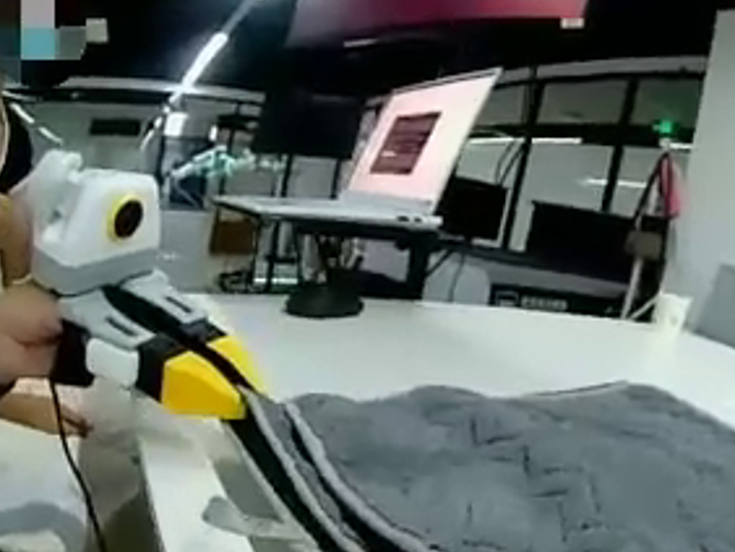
Operator: Is the point at (212, 55) at less than 3 meters from the camera? Return a boolean.
Robot: False
Operator: Depth check: is the point at (624, 279) in front of the point at (168, 305) from the camera's point of view? Return a boolean.
Robot: False
Operator: How much distance lies between the point at (624, 279) and the point at (152, 436), point to point? In metres, please.
Robot: Approximately 2.93 meters.
Operator: What's the depth to the point at (598, 131)? In metres, please.
Robot: Approximately 3.96 meters.
Operator: Please tell me the depth of the point at (152, 436) as seen from the camera. In metres, please.
Robot: Approximately 0.29 meters.
Operator: How far does the point at (212, 55) sit from the point at (598, 131)? In metres, please.
Robot: Approximately 3.86 meters.
Operator: how far is it the point at (394, 326) to the point at (626, 136)
In metres, please.
Robot: Approximately 3.74 meters.
